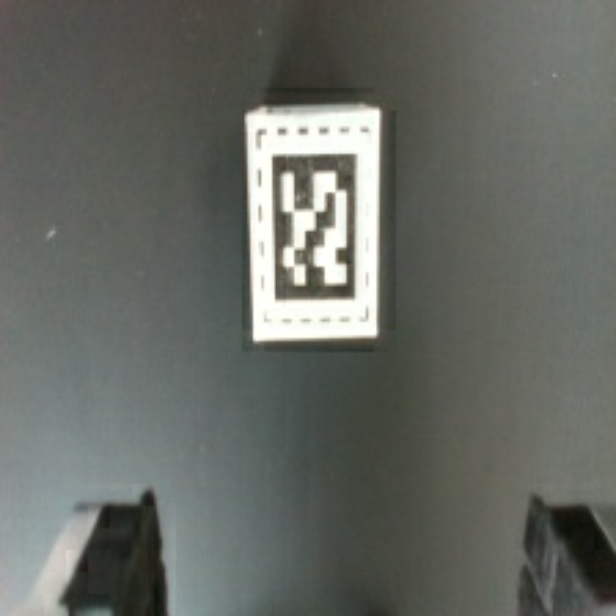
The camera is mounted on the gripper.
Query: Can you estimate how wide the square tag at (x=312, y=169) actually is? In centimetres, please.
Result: The square tag at (x=312, y=169): about 3.1 cm.
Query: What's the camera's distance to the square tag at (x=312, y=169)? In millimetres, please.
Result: 100 mm or so.
